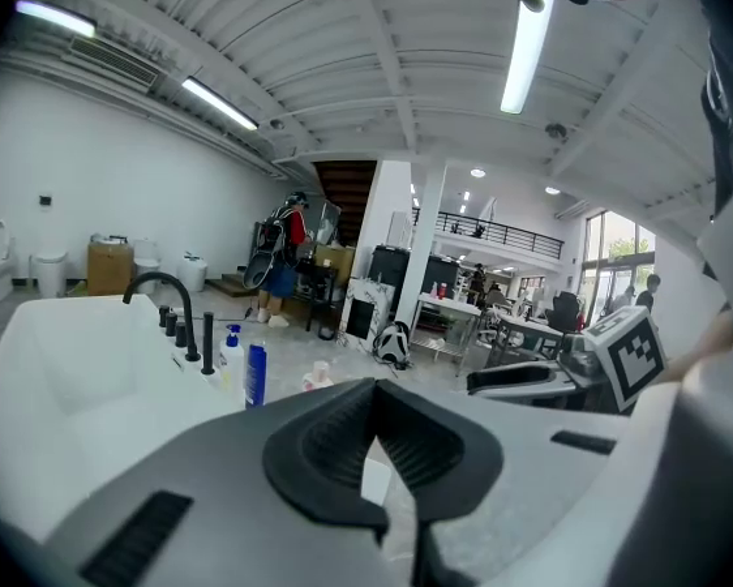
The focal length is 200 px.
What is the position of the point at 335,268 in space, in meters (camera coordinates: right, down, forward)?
(-0.461, -0.381, 2.910)

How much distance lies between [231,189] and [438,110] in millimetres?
3847

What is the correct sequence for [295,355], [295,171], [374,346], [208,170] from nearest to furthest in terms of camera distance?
[295,355] < [374,346] < [208,170] < [295,171]

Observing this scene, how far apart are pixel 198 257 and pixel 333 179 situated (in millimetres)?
3034

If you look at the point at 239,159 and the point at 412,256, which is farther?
the point at 239,159

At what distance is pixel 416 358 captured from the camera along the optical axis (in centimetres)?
238.1

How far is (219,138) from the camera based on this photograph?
221.5 cm

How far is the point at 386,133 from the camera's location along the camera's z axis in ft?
7.704

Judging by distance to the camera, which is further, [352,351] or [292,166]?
[292,166]

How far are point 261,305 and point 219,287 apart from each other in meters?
1.509

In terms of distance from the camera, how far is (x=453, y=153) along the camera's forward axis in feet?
7.130

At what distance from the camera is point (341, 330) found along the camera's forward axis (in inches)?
92.60

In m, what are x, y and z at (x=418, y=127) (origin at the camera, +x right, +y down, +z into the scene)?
(0.659, -2.193, 2.049)

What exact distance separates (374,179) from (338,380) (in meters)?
2.859

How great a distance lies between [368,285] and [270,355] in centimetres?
125.0

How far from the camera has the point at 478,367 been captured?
2.334 meters

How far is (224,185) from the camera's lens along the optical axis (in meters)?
3.044

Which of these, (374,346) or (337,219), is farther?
(337,219)

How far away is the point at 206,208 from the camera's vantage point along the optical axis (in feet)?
9.445

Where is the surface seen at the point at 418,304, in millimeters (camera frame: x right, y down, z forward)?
(674, 148, 2518)

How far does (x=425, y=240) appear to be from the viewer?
95.51 inches

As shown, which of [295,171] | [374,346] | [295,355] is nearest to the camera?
[295,355]

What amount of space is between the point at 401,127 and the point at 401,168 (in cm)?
151.3
